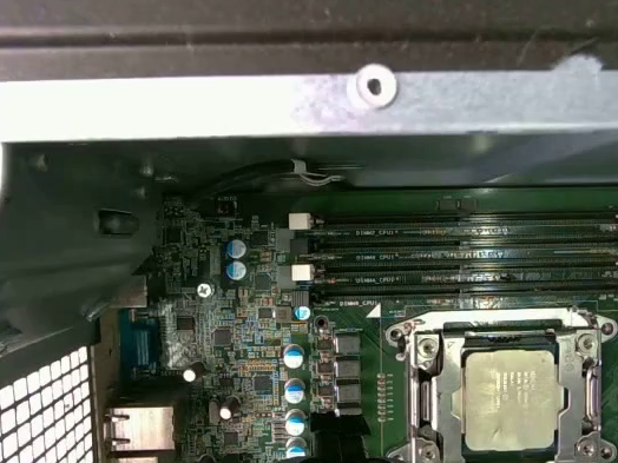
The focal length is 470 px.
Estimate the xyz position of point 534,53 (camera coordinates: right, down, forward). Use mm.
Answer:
(25, -20, 52)

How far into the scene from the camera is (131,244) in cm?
13.4

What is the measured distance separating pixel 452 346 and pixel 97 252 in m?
0.145

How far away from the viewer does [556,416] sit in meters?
0.195

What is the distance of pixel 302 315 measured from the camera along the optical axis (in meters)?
0.192

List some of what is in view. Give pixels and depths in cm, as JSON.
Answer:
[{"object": "thin metal cpu cover", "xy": [434, 377], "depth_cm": 19.5}, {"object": "green circuit board", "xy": [228, 355], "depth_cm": 20.0}]

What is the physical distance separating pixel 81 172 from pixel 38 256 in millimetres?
22

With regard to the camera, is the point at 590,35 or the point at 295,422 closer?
the point at 590,35

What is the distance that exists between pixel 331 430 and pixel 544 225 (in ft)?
0.432

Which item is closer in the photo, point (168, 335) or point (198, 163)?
point (198, 163)

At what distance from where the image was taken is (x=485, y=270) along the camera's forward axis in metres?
0.201

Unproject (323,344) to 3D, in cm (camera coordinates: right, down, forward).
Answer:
(0.6, 4.9, 20.0)

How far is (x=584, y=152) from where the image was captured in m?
0.131

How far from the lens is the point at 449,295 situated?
0.200m

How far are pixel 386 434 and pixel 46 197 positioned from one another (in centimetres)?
17.0

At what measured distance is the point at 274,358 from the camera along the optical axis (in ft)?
0.657

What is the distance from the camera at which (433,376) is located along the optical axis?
0.644ft

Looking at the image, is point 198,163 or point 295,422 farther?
point 295,422
